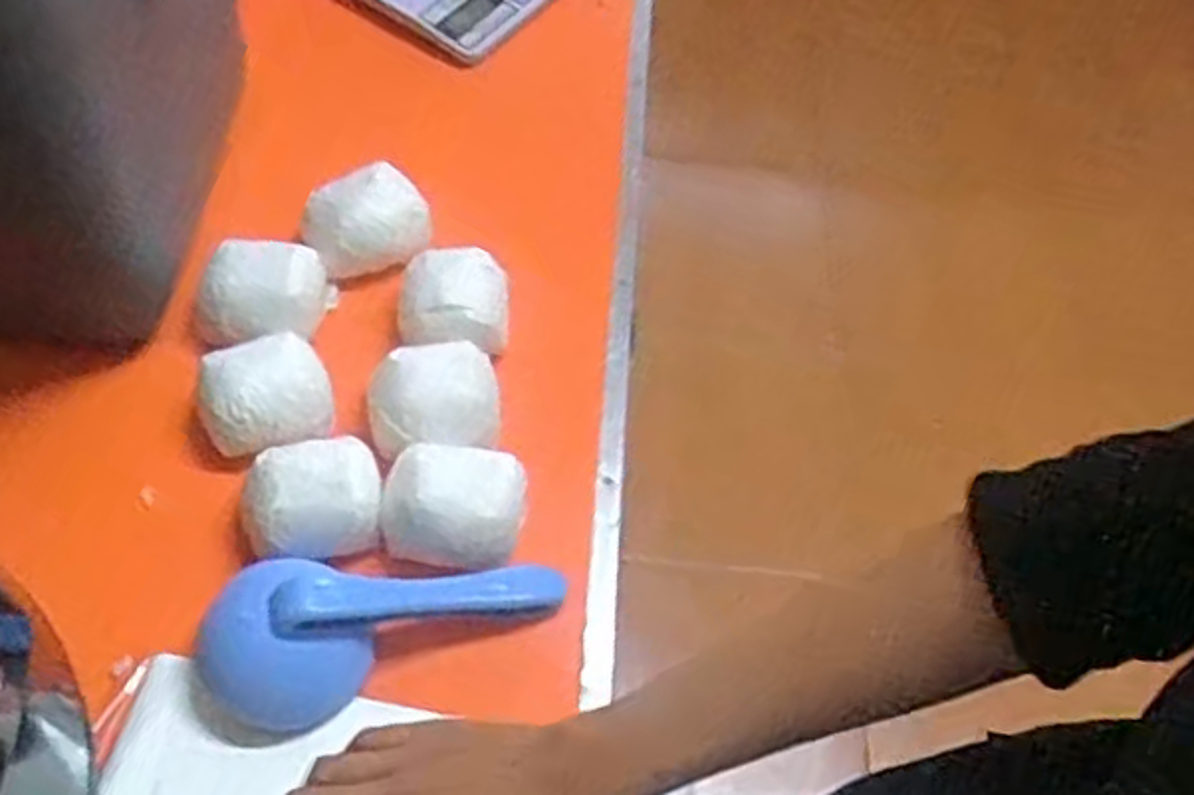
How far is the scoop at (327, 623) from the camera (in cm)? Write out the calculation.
Edge pixels: (207, 611), (556, 611)
Physical span ~ 19.3 cm
Span in the image = 556 - 207 = 349 px
Focal length ~ 1110 px
Distance from the camera = focal length * physical span / span in the image = 1110 * 19.3 / 349 = 61.4 cm
